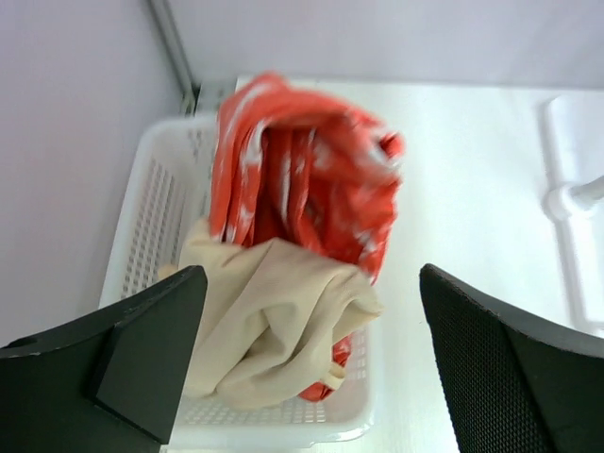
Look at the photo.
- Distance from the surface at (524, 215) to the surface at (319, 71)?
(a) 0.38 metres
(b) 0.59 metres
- a
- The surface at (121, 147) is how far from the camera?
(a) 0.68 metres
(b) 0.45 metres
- b
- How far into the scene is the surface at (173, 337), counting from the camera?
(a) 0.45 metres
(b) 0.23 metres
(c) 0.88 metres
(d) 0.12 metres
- d
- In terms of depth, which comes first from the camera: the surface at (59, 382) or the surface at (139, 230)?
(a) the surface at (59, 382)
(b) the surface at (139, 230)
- a
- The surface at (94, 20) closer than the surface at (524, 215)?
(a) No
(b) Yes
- b
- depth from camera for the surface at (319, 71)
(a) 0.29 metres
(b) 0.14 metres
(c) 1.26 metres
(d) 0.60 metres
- d
